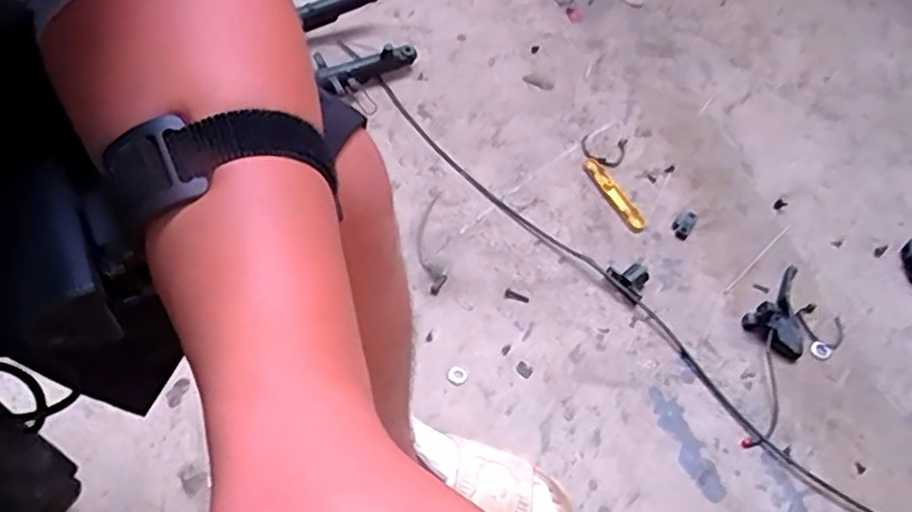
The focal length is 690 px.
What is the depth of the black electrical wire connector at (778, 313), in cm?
92.4
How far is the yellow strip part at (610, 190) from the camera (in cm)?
103.2
